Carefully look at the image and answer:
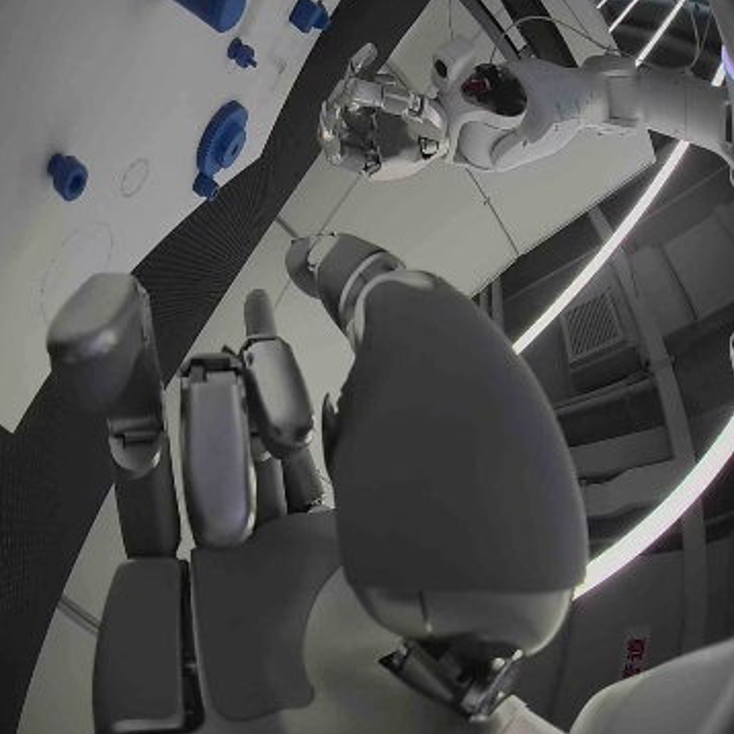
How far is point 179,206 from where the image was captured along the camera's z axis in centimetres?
20.5

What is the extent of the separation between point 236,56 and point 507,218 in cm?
176.8

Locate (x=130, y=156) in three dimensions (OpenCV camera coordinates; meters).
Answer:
(-0.135, -0.098, 0.102)

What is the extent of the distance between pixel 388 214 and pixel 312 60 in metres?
1.281

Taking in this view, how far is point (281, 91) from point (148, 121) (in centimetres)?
22.1

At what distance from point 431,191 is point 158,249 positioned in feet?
5.028

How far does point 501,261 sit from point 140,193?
1.855 metres

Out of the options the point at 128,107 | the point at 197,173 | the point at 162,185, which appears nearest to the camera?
the point at 128,107

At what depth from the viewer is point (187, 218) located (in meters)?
0.252

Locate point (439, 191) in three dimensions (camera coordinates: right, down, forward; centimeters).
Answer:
(43.6, -80.1, 144.6)

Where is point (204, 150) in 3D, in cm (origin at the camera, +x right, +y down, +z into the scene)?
(-13.2, -14.4, 17.4)

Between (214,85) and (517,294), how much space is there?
4.139m

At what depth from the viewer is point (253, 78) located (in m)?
0.177

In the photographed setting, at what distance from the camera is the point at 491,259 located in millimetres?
1625

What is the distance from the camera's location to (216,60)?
4.66 inches

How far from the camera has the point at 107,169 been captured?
0.090 metres

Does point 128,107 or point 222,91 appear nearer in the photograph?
point 128,107

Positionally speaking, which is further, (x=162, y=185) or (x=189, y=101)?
(x=162, y=185)

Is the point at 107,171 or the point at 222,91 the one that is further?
the point at 222,91

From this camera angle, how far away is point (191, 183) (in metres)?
0.201

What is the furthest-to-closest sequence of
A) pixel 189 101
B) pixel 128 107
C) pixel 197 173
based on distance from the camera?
pixel 197 173 → pixel 189 101 → pixel 128 107

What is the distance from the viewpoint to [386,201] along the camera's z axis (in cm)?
146.6

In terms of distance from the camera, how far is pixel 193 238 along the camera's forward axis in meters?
0.308
